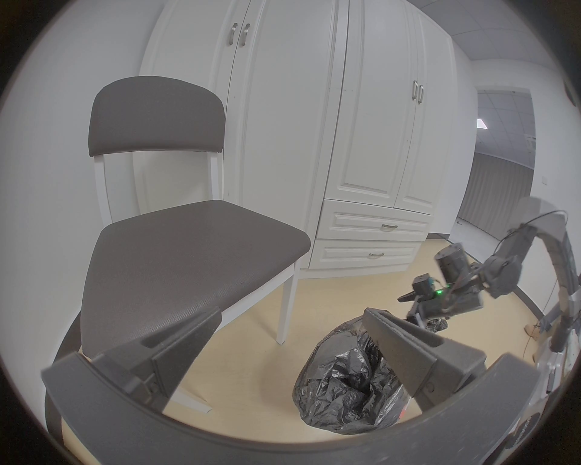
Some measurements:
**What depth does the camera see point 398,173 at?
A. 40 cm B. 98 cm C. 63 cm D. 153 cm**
C

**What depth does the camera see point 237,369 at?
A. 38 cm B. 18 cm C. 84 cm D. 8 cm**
A

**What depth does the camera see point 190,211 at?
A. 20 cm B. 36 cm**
B

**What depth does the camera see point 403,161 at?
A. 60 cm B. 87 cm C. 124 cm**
A

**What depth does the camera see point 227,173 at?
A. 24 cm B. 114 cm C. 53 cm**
C

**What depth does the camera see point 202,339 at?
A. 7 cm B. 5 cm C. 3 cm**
A

